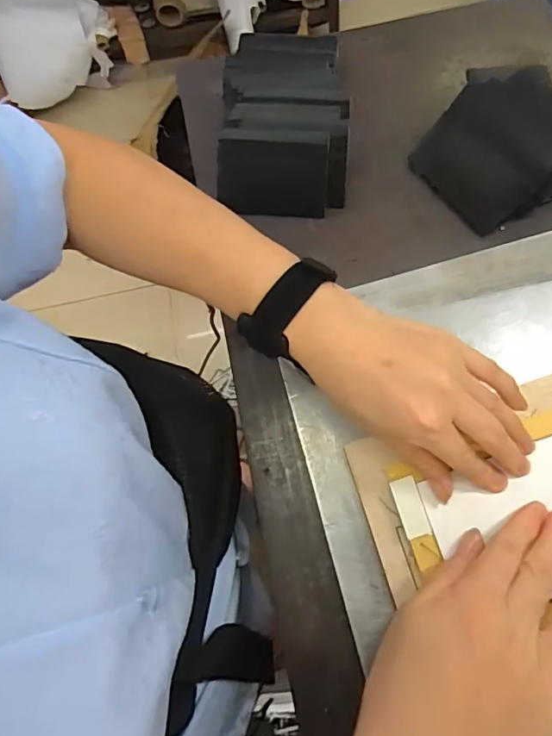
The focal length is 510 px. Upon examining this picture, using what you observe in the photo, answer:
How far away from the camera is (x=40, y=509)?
23.1 cm

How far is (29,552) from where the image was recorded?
0.23 metres

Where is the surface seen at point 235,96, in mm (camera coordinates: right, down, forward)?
(-35, -256, 450)

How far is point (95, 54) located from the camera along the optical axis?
1558mm

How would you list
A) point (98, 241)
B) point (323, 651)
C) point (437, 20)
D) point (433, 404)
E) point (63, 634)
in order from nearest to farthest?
point (63, 634), point (433, 404), point (98, 241), point (323, 651), point (437, 20)

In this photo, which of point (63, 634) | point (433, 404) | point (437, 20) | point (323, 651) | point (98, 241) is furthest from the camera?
point (437, 20)

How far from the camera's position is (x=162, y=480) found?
12.88 inches

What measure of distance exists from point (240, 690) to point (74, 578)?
0.26 meters

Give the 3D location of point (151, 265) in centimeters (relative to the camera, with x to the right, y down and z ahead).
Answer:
(-7.6, -6.8, 32.6)

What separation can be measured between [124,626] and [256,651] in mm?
235

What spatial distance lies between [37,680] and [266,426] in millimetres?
224

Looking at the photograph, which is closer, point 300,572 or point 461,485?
point 461,485

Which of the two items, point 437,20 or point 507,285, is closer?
point 507,285

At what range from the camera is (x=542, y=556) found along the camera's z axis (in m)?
0.29

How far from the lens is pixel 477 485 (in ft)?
1.05

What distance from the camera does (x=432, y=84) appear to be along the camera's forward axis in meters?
0.48

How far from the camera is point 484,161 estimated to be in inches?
16.27

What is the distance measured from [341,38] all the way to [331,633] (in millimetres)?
536

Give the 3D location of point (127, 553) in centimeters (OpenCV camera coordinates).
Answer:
(-6.8, 8.5, 27.1)

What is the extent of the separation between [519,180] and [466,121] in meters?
0.07

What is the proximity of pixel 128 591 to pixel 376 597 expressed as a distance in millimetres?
160

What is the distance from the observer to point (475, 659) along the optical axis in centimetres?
25.1

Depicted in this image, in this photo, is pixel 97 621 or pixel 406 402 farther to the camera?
pixel 406 402
